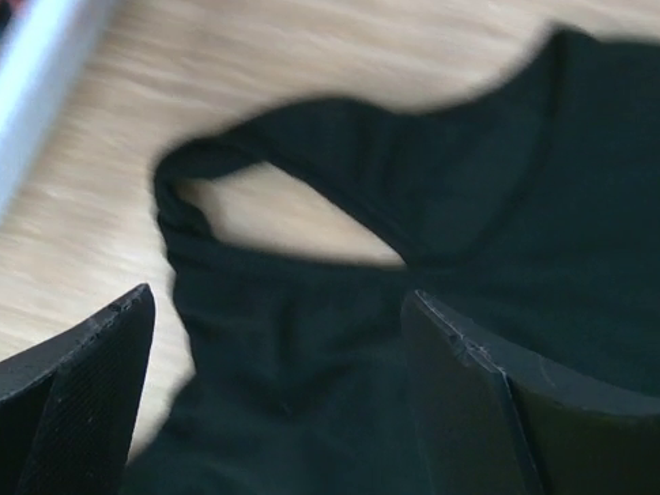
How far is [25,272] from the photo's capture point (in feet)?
0.939

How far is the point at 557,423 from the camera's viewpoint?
7.1 centimetres

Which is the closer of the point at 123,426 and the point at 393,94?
the point at 123,426

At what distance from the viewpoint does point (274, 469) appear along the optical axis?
29.5cm

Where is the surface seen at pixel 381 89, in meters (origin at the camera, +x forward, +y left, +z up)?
(0.267, -0.026, 0.079)

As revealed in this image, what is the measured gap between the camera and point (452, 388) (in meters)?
0.111

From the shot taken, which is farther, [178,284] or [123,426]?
[178,284]

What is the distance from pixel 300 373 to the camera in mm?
286

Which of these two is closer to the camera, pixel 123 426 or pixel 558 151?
pixel 123 426

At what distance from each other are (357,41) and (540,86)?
9.2 cm

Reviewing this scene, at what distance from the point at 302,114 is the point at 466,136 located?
82 mm

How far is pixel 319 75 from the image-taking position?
267mm

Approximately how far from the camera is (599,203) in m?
0.271

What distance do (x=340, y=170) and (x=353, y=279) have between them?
0.057 m

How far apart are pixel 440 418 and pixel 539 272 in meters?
0.180

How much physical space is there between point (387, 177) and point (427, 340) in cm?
15.4

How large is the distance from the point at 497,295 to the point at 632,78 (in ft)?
0.402

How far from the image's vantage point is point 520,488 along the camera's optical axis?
81 millimetres

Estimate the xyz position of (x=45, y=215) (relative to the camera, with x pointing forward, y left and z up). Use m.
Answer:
(0.281, 0.156, 0.017)

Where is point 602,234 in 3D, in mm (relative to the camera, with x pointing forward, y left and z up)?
(274, -135, 7)

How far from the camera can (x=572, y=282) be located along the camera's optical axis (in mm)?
278
